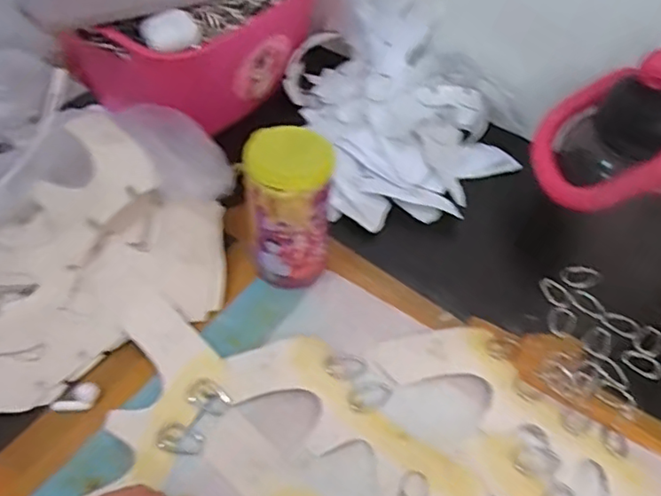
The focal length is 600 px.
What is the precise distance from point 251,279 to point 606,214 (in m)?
0.350

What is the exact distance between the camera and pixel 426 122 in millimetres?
610

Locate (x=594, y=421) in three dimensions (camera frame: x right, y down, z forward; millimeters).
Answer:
(198, 129, 450)

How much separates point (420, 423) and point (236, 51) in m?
0.377

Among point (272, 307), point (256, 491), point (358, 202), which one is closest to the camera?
point (256, 491)

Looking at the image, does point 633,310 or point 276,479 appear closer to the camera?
point 276,479

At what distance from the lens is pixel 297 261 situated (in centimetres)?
48.7

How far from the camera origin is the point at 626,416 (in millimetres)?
454

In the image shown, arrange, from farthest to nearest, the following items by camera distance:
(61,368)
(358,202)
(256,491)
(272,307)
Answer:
(358,202) → (272,307) → (61,368) → (256,491)

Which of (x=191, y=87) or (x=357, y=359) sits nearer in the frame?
(x=357, y=359)

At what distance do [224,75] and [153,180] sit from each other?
145mm

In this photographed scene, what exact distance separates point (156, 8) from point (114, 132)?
0.141 meters

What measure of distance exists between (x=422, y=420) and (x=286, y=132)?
0.775ft

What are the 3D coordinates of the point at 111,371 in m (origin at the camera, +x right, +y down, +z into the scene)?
(-0.169, 0.095, 0.465)

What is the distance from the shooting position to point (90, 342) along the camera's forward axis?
47.0cm

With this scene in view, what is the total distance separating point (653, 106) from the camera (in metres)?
0.473

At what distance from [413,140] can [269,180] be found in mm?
222

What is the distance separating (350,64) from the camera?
694mm

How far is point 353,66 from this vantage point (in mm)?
692

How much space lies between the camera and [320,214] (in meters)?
0.457

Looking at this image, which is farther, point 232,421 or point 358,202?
point 358,202

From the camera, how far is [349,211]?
0.549 meters

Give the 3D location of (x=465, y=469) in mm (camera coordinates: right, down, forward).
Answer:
(93, 153, 416)
